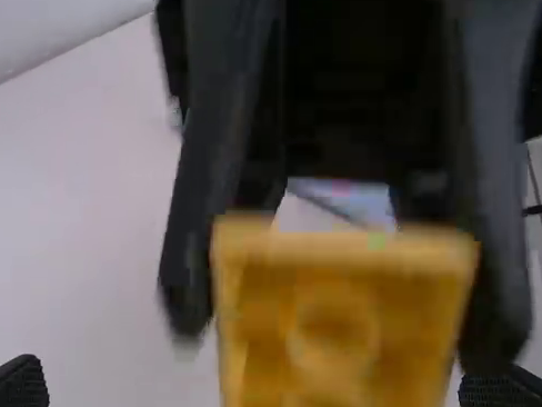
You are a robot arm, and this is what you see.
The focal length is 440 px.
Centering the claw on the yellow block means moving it 1.1 cm to the right and 3.1 cm up.
